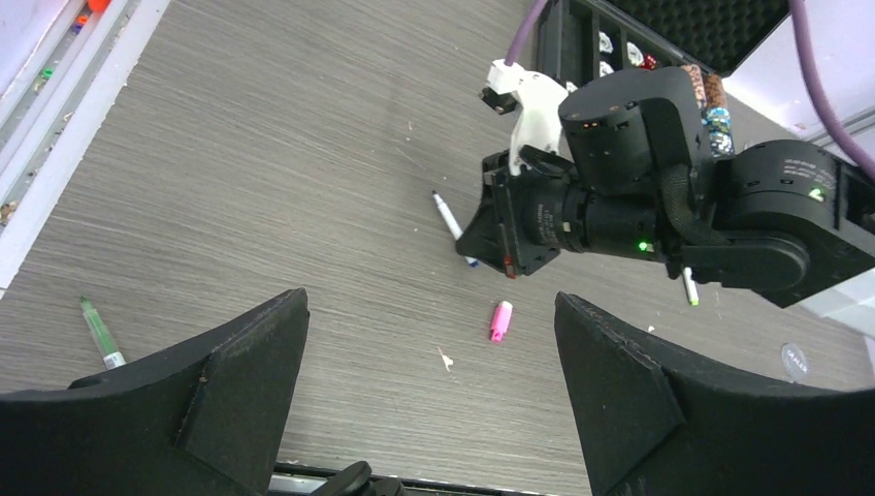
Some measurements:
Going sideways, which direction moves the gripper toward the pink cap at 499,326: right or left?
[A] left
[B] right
B

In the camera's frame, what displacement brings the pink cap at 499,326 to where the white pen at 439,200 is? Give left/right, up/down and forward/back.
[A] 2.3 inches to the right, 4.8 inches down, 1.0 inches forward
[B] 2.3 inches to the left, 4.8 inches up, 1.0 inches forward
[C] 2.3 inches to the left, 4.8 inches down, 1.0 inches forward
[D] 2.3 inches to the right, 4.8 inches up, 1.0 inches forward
B

